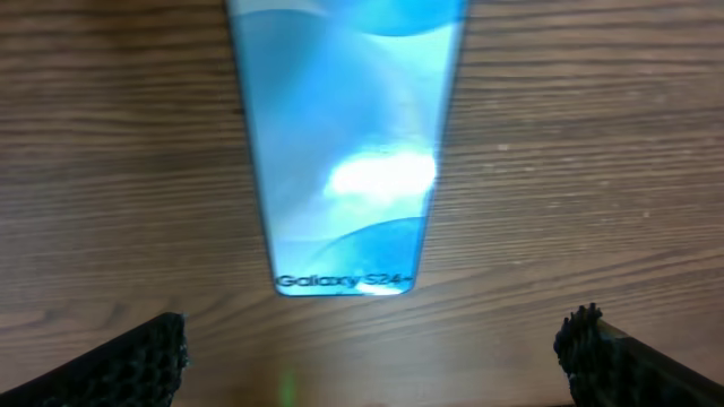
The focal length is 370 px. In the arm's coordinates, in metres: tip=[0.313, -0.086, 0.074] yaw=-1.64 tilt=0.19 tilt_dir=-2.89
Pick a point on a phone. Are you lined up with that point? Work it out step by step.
Phone: at (344, 147)
Where the gripper would land: (351, 179)
Offset right in the image ≈ -0.002 m
Offset up in the image ≈ 0.016 m
Image right, in the arm's axes = (cos(yaw), sin(yaw)) = (cos(-1.64), sin(-1.64)) = (-0.069, -0.998)
Image up, in the arm's axes = (-sin(yaw), cos(yaw)) = (0.998, -0.069)
Move = offset right · image right + offset up · image up = -0.002 · (-0.069, -0.998) + 0.016 · (0.998, -0.069) = (0.016, 0.001) m
Goal = tip + move = (0.313, -0.086) + (0.016, 0.001) = (0.329, -0.085) m
Distance to move = √(0.016² + 0.001²) = 0.016 m
Lined up (within 0.02 m)? 0.016 < 0.02, so yes
